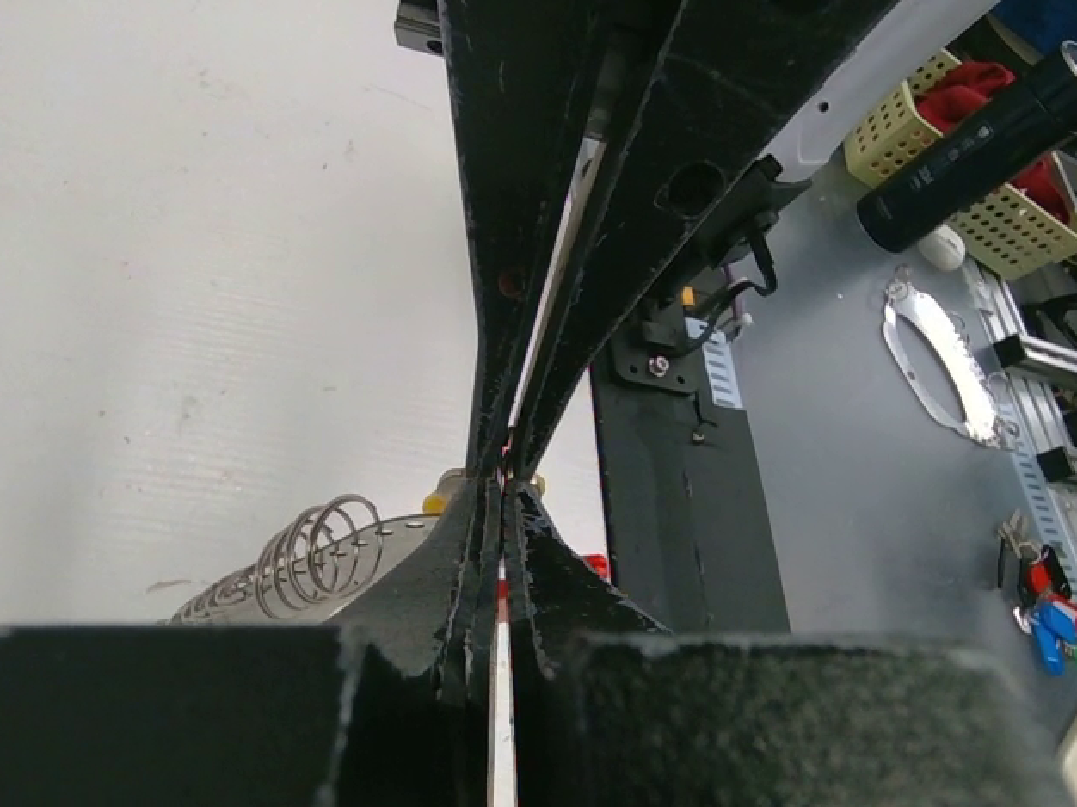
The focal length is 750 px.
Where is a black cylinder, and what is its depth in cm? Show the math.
Pixel: (1045, 107)
Endpoints: (965, 119), (1006, 179)
Apparent span = sqrt((1006 - 965)^2 + (179 - 119)^2) = 73 px
Real span: about 6.5 cm
Depth = focal length * real span / apparent span = 750 * 6.5 / 73 = 66.8 cm
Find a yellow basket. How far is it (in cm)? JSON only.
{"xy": [1019, 240], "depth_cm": 81.6}
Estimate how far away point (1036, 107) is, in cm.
61.9
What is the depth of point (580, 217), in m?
0.119
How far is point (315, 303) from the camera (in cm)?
42.3
